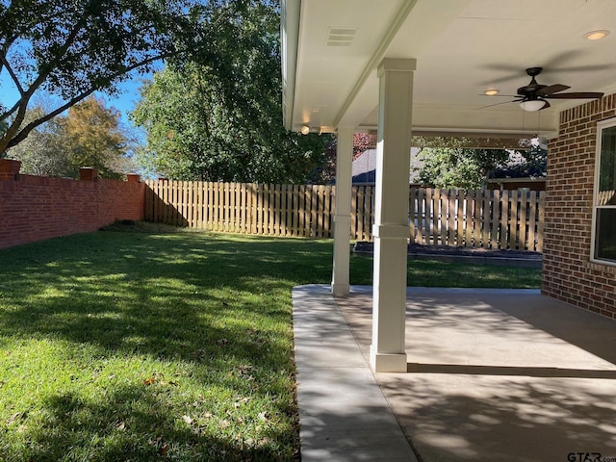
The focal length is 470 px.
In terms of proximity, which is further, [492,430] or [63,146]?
[63,146]

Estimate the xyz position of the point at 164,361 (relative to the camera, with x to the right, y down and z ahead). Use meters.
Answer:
(-1.16, 1.05, 3.83)

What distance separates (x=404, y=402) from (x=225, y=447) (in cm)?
134

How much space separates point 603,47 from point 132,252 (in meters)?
8.42

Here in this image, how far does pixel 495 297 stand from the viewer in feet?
23.0

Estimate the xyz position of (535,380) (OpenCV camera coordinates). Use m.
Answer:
(1.86, 1.22, 3.87)

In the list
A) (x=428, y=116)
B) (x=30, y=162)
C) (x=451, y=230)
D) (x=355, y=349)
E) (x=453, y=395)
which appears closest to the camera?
(x=453, y=395)

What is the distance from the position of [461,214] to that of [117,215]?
10.2 metres

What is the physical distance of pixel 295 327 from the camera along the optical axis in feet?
16.8

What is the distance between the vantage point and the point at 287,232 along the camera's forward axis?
15.5m

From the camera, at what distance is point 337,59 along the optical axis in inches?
159

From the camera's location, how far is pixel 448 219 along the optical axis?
13016 mm

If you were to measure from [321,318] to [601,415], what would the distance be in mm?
3006

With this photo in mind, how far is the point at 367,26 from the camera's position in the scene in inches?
129

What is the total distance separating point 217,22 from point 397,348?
402 inches

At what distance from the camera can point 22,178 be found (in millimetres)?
9984

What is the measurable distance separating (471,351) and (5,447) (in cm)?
374

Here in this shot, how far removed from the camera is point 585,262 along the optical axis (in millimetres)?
6211

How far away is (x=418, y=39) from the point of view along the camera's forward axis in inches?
131

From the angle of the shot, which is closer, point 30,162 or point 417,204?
point 417,204

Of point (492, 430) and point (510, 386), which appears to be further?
point (510, 386)

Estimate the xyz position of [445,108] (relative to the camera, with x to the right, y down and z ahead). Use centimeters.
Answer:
(193, -173, 667)

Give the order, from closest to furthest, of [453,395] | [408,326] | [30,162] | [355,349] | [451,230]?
[453,395]
[355,349]
[408,326]
[451,230]
[30,162]
